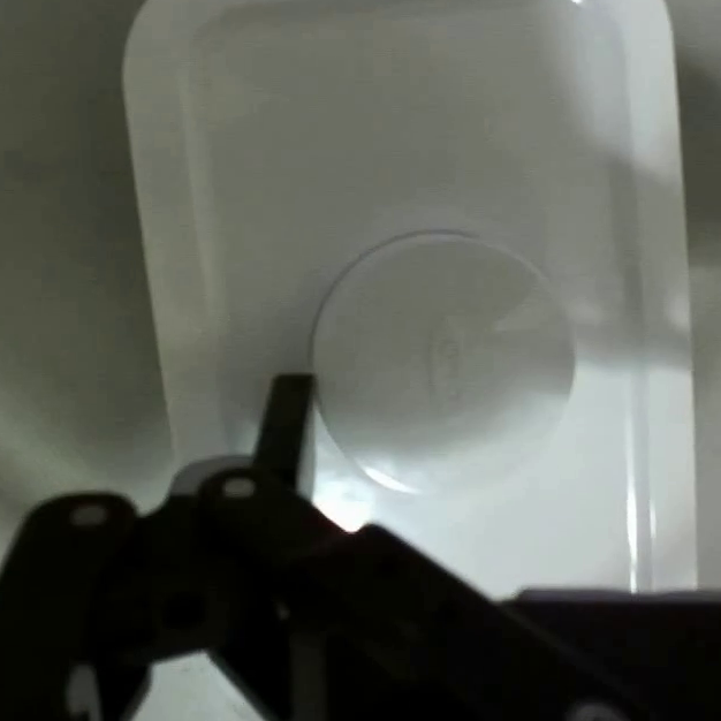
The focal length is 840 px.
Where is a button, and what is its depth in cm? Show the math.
Position in the image: (446, 359)
Endpoints: (397, 243), (482, 480)
Span in the image = √((482 − 397)² + (480 − 243)²) = 252 px
Actual span ≈ 5.6 cm
Depth = focal length × actual span / span in the image = 840 × 5.6 / 252 = 18.7 cm
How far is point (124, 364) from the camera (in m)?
0.19
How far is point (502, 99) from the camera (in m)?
0.18
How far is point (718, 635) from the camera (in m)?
0.09
